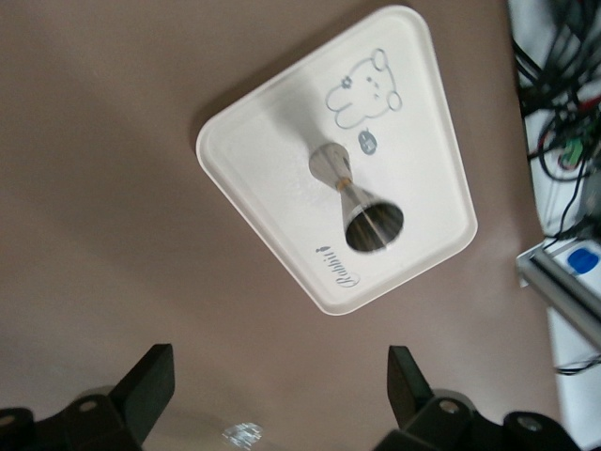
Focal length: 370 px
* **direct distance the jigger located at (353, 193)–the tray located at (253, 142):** 104mm
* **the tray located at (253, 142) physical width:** 225mm
